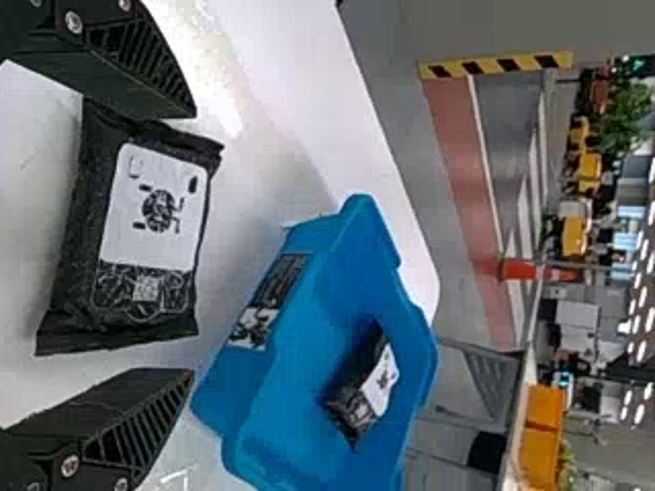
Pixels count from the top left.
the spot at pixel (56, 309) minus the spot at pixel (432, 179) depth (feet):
-8.6
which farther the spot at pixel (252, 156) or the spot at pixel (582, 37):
spot at pixel (582, 37)
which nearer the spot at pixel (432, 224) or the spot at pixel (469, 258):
spot at pixel (432, 224)
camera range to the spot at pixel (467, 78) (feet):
10.9
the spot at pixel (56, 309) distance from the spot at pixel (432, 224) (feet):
9.3
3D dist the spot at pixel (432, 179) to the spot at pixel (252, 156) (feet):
8.7
